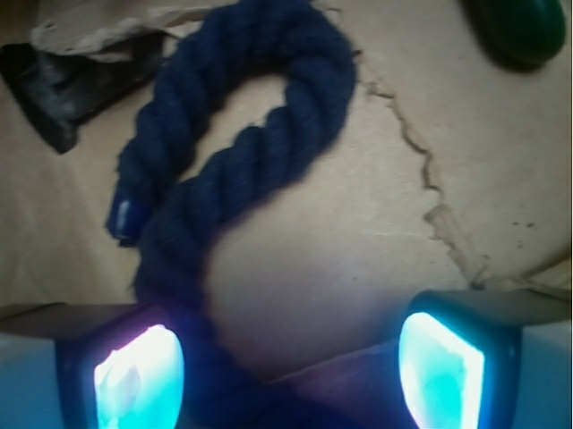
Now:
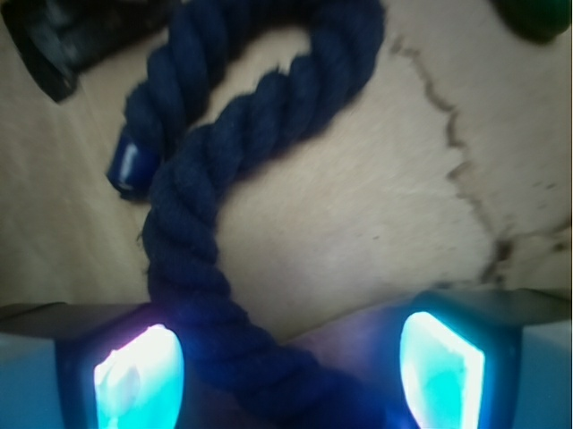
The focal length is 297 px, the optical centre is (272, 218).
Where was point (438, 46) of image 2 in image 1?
[415, 85]
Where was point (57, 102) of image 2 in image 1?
[59, 152]
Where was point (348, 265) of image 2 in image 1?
[328, 306]
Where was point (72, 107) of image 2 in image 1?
[74, 157]
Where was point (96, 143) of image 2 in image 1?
[95, 192]
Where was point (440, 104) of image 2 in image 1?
[415, 146]
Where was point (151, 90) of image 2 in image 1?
[140, 148]
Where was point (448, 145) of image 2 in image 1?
[425, 187]
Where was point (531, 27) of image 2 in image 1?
[514, 57]
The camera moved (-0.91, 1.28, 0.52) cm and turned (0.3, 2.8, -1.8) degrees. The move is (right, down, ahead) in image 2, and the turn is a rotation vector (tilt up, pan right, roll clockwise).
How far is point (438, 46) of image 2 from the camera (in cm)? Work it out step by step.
Same point in image 1: (415, 85)
Lens distortion: too large to triangulate
Depth ≈ 8.1 cm
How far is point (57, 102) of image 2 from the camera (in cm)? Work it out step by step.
Same point in image 1: (59, 152)
Lens distortion: too large to triangulate
Depth ≈ 8.9 cm
